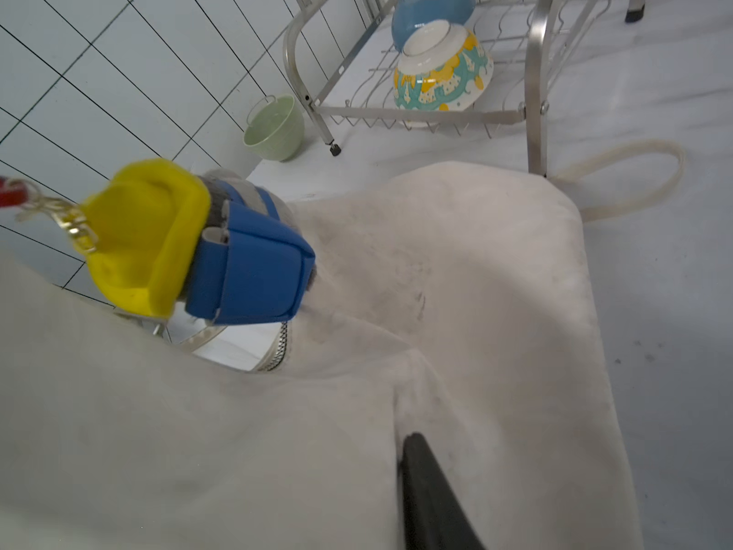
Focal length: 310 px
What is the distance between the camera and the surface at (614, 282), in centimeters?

24 centimeters.

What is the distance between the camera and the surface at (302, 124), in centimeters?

53 centimeters.

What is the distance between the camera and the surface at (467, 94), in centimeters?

32 centimeters.

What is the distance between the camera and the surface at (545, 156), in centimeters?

28 centimeters.

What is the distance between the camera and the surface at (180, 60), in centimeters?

52 centimeters.

